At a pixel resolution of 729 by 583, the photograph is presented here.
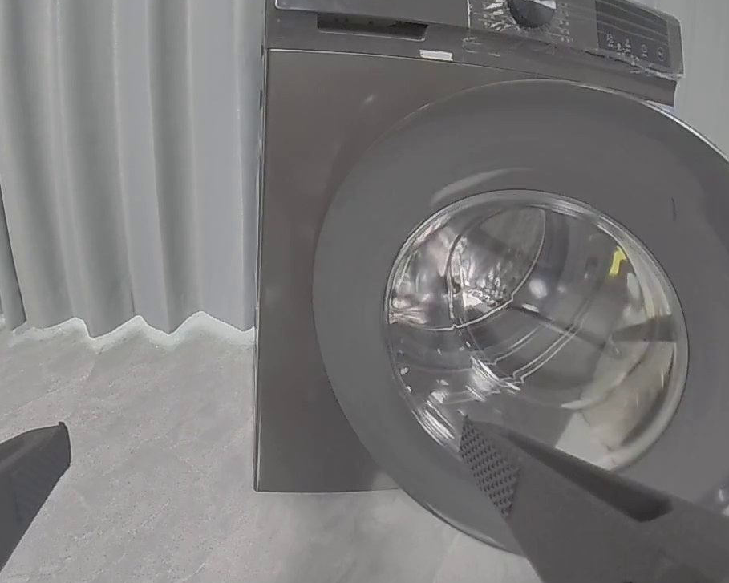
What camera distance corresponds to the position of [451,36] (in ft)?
1.346

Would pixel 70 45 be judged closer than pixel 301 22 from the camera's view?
No

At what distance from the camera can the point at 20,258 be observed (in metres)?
0.832

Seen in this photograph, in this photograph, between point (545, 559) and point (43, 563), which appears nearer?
point (545, 559)

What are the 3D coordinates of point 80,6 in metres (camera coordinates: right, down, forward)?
(-0.595, -0.618, 0.631)

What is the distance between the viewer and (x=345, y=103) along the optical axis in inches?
16.70

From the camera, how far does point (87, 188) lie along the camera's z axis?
0.824 m

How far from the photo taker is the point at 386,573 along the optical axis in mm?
635

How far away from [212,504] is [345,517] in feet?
0.765

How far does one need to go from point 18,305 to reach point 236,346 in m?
0.622

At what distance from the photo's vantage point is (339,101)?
42.2cm

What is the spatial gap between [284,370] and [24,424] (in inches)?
24.76

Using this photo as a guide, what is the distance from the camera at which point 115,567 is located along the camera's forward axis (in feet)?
1.726

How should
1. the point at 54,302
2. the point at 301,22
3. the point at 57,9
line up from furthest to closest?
the point at 54,302 → the point at 57,9 → the point at 301,22

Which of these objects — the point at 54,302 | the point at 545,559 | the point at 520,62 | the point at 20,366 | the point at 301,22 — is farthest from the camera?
the point at 54,302

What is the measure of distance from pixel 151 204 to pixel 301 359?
59.9 cm

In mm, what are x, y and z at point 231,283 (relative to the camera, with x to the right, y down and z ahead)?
(-338, -15, 1040)

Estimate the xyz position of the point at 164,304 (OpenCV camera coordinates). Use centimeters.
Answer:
(-51.7, 4.6, 101.4)

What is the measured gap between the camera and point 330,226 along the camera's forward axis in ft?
1.519

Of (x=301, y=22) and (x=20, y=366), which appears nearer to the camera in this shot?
(x=301, y=22)

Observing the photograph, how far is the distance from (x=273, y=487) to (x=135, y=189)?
0.727 meters

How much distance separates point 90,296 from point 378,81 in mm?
928

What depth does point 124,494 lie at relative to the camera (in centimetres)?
64.3
